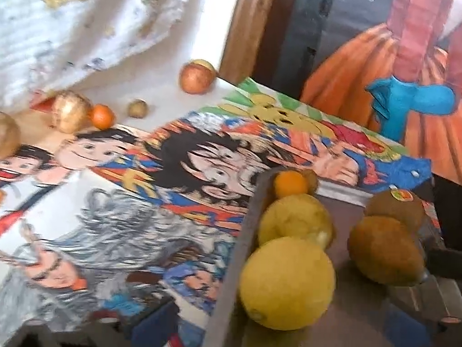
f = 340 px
(1) If x increases rightward in the image, is the image x of the round yellow citrus fruit near column 288, row 280 minus the image x of the brown kiwi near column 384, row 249 positive or negative? Format: JSON
Solution: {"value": "negative"}
(2) After a horizontal flip of the picture, would the round yellow citrus fruit near column 288, row 280 sit further to the right or left than the brown kiwi? Format: JSON
Solution: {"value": "right"}
